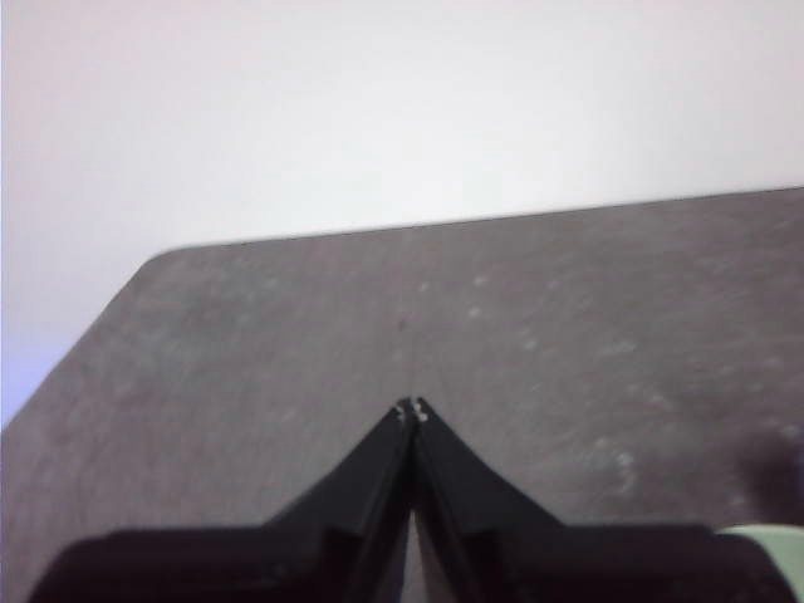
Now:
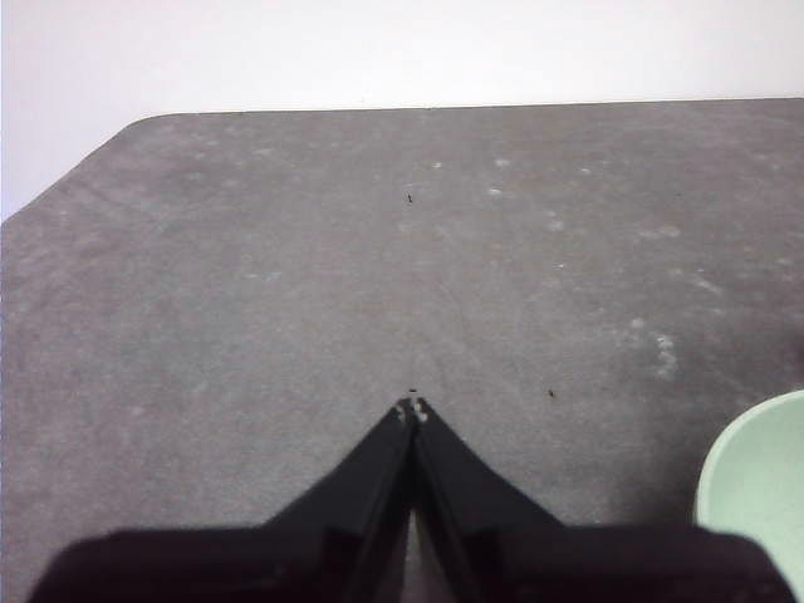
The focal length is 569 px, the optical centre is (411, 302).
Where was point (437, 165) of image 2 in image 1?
[423, 287]
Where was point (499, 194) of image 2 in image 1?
[478, 315]
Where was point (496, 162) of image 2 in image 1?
[475, 281]
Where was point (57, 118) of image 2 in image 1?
[78, 258]
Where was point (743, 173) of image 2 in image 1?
[690, 280]
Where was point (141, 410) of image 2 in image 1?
hidden
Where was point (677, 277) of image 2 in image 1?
[634, 392]
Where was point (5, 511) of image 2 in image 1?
out of view
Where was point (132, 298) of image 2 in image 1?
[167, 447]
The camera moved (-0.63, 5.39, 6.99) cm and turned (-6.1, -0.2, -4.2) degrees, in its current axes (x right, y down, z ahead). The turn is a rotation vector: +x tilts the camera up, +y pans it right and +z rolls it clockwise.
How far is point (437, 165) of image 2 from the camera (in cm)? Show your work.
Match in image 1: (423, 287)
Lens distortion: small
Corrected for the turn = (423, 287) rotated by (6.1, 0.2, 4.2) degrees = (428, 227)
Shift in y = 227 - 165 = 62 px
Pixels from centre = 227 - 302 = -75 px
Depth = (focal length × move down - pixels from centre × move ahead) / shift = (569 × 5.39 - (-75) × 6.99) / 62 = (3066.91 - (-524.25)) / 62 = 3591.16 / 62 = 57.9 cm
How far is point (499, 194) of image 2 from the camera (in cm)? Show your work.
Match in image 1: (478, 315)
Lens distortion: small
Corrected for the turn = (478, 315) rotated by (6.1, 0.2, 4.2) degrees = (481, 259)
Shift in y = 259 - 194 = 65 px
Pixels from centre = 259 - 302 = -43 px
Depth = (focal length × move down - pixels from centre × move ahead) / shift = (569 × 5.39 - (-43) × 6.99) / 65 = (3066.91 - (-300.57)) / 65 = 3367.48 / 65 = 51.8 cm
